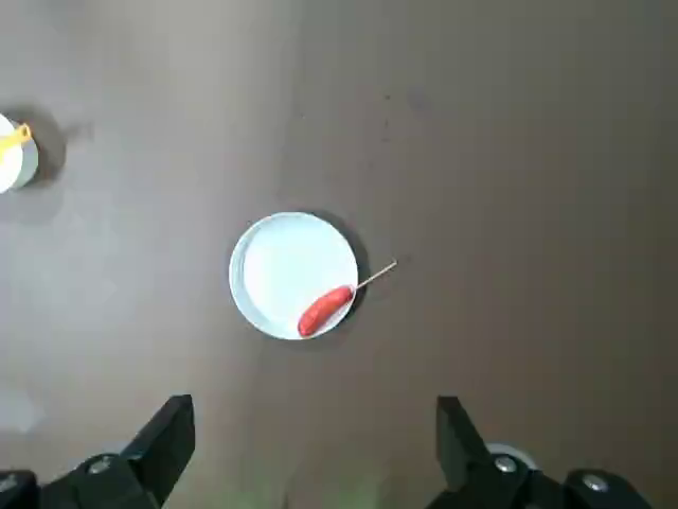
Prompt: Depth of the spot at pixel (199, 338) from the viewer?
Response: 0.617 m from the camera.

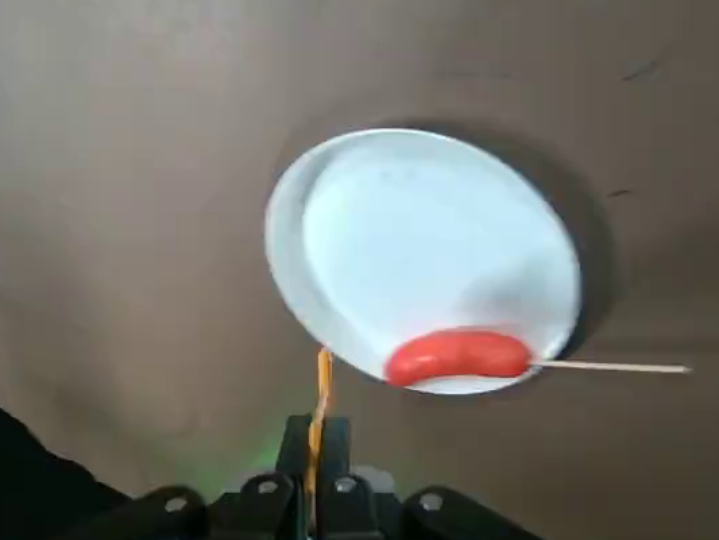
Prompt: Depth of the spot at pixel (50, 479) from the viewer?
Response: 0.713 m from the camera.

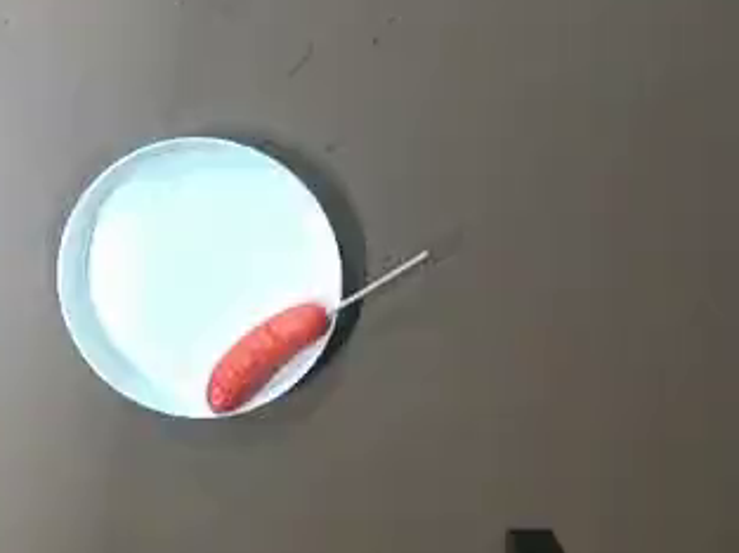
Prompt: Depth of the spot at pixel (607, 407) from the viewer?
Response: 0.625 m from the camera.

